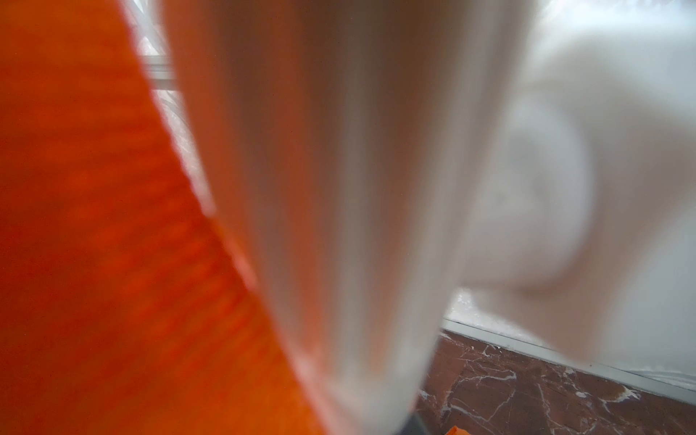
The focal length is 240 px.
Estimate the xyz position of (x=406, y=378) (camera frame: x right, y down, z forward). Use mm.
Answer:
(40, 89, 146)

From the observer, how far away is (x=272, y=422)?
2.49 inches

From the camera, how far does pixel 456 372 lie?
15.06 inches

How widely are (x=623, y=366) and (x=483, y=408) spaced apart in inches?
9.94

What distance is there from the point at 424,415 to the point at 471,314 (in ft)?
0.646

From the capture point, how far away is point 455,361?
39.6 cm

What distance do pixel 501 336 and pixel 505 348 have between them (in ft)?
0.059

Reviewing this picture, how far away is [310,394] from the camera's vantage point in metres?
0.075

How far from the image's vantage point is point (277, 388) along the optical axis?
0.172 feet

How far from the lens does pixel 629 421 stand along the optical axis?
1.083ft

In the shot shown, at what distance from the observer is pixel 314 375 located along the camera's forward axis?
114 mm

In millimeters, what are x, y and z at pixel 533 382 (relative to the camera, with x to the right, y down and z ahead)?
(293, 231, 369)

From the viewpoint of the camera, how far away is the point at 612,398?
1.149 feet

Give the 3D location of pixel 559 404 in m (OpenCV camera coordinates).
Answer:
(0.314, 0.246, 0.347)

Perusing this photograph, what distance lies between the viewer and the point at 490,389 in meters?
0.363
